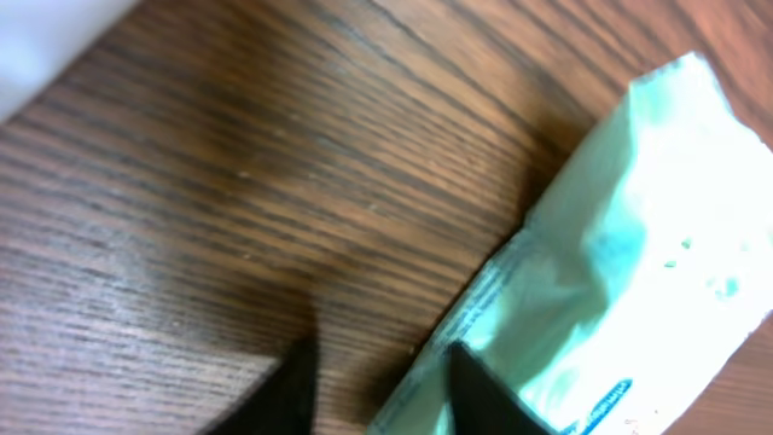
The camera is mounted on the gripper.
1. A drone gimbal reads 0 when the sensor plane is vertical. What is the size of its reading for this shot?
61°.
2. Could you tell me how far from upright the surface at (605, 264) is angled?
34°.
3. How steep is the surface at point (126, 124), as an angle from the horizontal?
0°.
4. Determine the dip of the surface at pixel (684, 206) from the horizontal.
8°.
